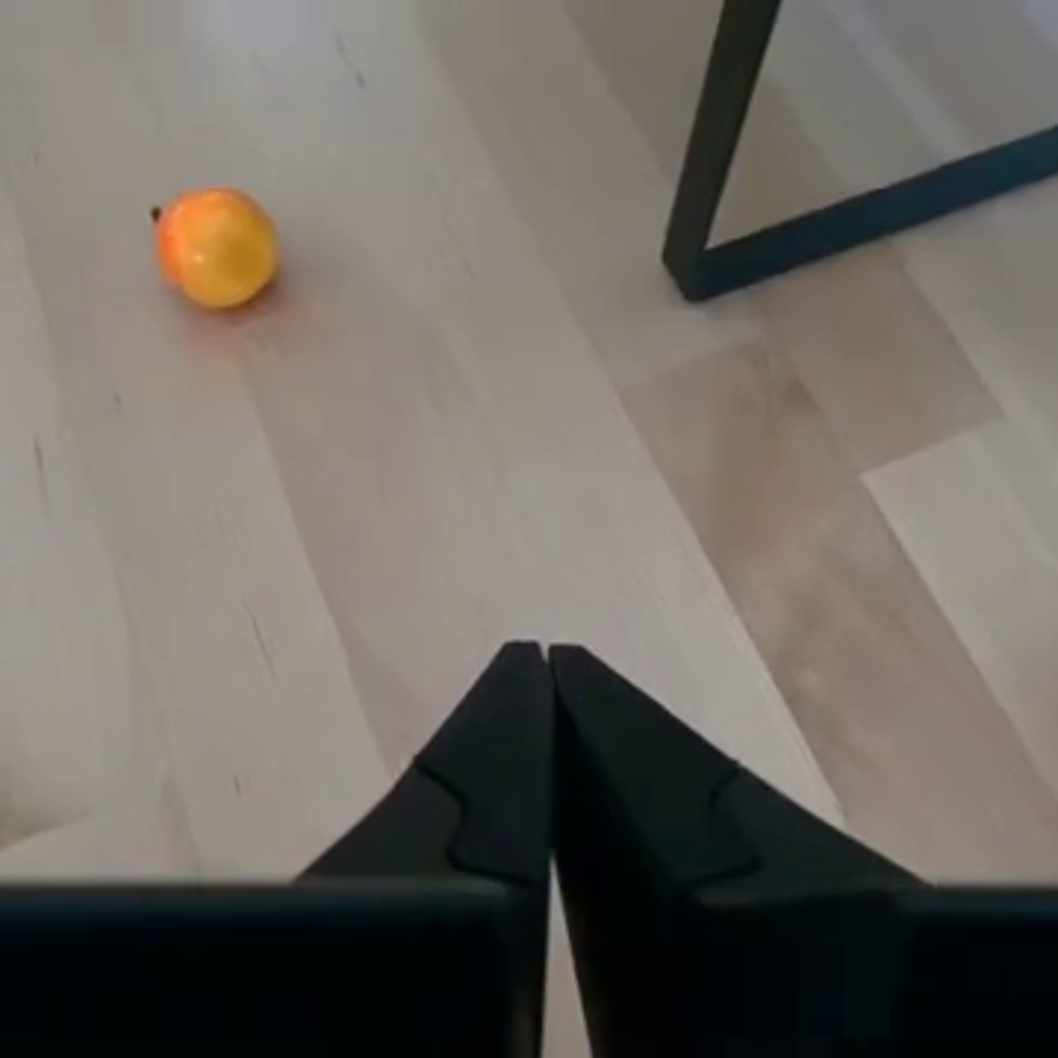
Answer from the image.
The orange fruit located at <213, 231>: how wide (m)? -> about 0.030 m
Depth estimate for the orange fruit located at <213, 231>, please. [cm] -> about 24.9 cm
